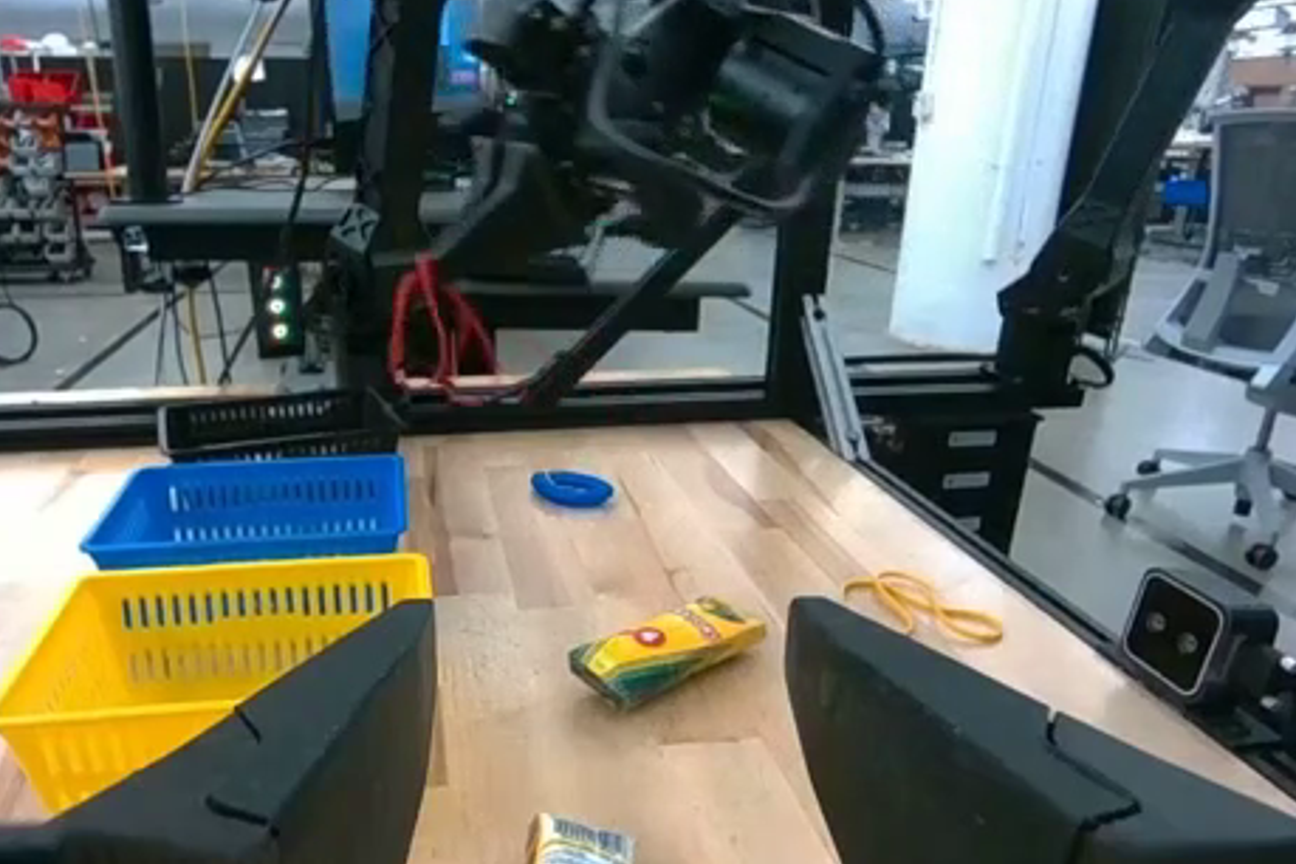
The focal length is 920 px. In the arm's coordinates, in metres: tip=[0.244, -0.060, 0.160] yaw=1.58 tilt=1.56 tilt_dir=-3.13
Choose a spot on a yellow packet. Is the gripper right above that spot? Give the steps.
Yellow packet: pixel (580, 856)
Where the gripper would land: below the picture
Gap right in the picture ≈ 0.002 m
Gap up in the picture ≈ 0.131 m
Picture right, in the arm's axes = (cos(yaw), sin(yaw)) = (cos(1.58), sin(1.58)) = (-0.009, 1.000)
Picture up, in the arm's axes = (-sin(yaw), cos(yaw)) = (-1.000, -0.009)
Move = gap right · picture right + gap up · picture up = 0.002 · (-0.009, 1.000) + 0.131 · (-1.000, -0.009) = (-0.131, 0.001) m
Target = tip + move = (0.244, -0.060) + (-0.131, 0.001) = (0.113, -0.059) m
Distance to move = √((-0.131)² + 0.001²) = 0.131 m
Lined up (within 0.02 m)? 0.131 ≥ 0.02, so no
